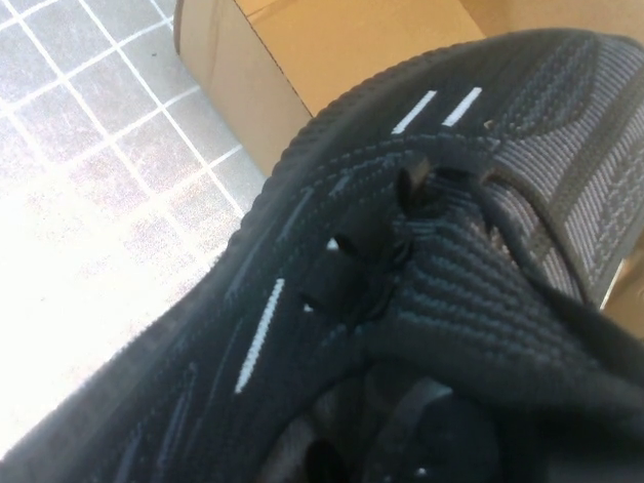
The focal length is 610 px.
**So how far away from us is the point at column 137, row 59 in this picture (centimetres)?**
40.4 cm.

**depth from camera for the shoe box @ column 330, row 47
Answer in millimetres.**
420 mm.

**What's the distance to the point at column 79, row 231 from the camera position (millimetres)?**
375 mm.

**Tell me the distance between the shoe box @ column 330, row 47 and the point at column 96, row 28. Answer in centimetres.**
15.3 cm.

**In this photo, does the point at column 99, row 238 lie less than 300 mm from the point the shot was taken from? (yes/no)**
No.

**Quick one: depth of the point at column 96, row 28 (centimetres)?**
40.2 cm.

